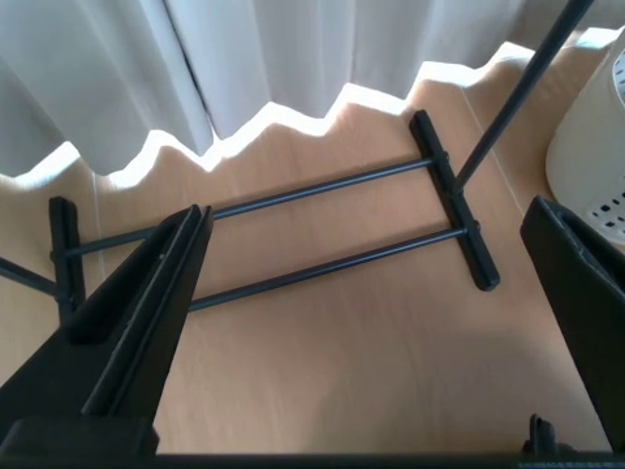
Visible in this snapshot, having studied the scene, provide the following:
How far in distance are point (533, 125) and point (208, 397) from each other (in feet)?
2.874

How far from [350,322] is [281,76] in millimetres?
484

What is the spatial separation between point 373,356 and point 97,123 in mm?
634

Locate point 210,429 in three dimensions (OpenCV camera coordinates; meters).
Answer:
(-0.168, 0.322, 0.713)

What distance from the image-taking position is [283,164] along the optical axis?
904mm

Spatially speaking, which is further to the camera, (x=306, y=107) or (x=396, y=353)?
(x=306, y=107)

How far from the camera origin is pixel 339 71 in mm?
868

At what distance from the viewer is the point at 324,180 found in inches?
35.06

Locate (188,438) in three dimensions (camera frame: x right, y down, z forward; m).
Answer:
(-0.203, 0.333, 0.707)

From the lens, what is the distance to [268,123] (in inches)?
36.99

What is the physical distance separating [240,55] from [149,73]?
0.501ft

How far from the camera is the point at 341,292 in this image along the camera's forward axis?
799 mm

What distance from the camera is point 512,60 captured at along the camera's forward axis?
1008 mm

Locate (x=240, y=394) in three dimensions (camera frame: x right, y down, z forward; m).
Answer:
(-0.122, 0.271, 0.733)

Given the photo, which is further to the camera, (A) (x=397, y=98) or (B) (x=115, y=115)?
(A) (x=397, y=98)

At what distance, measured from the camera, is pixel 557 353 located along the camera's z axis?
2.450 ft

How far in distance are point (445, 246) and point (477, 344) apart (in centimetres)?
19.3

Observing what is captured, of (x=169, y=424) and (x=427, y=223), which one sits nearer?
(x=169, y=424)

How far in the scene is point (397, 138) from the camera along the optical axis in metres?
0.927

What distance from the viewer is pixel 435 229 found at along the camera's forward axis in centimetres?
84.5

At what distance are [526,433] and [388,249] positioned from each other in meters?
0.394
